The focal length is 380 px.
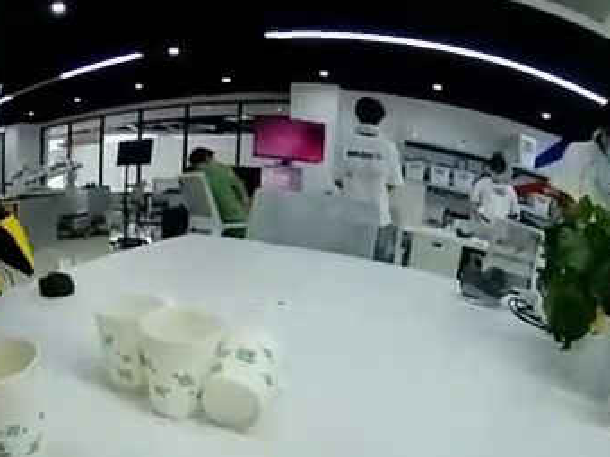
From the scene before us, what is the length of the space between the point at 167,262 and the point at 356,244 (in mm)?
620

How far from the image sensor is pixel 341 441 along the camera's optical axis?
0.303 m

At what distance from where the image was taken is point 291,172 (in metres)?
3.255

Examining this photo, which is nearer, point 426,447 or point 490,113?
point 426,447

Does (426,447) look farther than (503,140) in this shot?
No

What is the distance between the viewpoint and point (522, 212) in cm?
418.4

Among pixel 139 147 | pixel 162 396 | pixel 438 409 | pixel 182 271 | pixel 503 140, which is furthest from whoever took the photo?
pixel 503 140

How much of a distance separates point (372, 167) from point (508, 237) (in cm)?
121.5

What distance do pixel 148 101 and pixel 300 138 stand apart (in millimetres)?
3293

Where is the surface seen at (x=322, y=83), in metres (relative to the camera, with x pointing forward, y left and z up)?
(5.023, -0.331, 2.029)

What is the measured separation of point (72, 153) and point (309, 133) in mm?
3967

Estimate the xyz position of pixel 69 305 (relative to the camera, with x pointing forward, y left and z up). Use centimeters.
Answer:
(53.5, 39.1, -11.6)

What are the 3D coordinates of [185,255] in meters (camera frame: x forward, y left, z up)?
(0.998, 0.324, -0.070)

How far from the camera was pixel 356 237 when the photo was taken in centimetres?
125.3

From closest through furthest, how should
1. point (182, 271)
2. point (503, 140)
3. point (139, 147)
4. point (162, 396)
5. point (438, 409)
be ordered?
point (162, 396)
point (438, 409)
point (182, 271)
point (139, 147)
point (503, 140)

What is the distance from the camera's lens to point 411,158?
4.822 m

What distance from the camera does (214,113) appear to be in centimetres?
545.0

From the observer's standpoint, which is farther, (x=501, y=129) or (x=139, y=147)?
(x=501, y=129)

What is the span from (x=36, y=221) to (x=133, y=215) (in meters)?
1.389

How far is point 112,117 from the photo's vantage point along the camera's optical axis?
16.897ft

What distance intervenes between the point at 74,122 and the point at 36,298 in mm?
5663

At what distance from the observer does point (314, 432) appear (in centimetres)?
31.0

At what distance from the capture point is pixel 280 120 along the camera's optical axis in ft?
10.295
